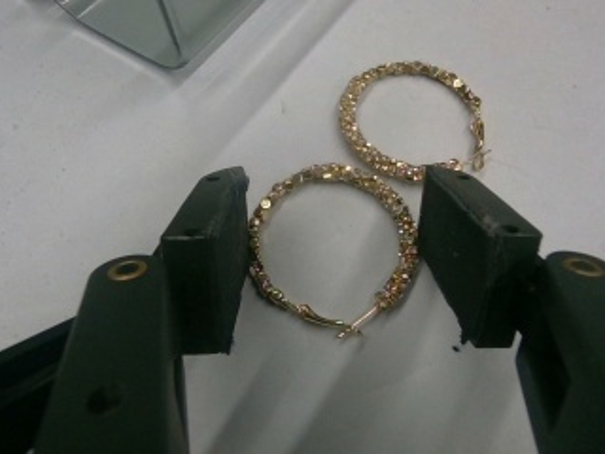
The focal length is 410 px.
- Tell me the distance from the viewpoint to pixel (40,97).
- 125 mm
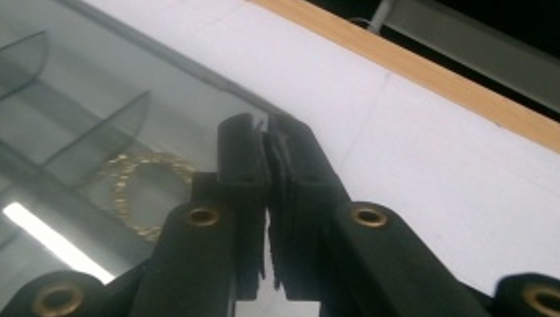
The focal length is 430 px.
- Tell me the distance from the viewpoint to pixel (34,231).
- 140 mm
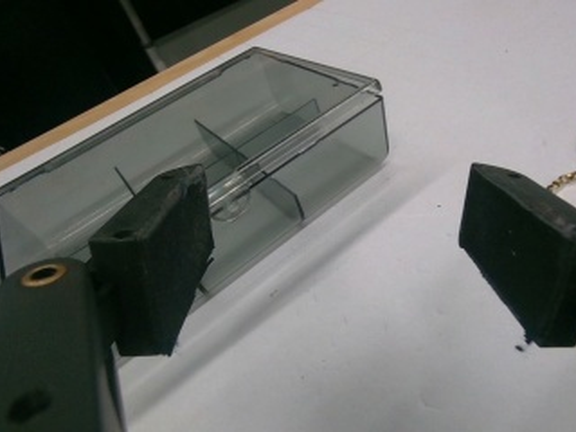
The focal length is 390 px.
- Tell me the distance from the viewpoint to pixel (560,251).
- 67 mm
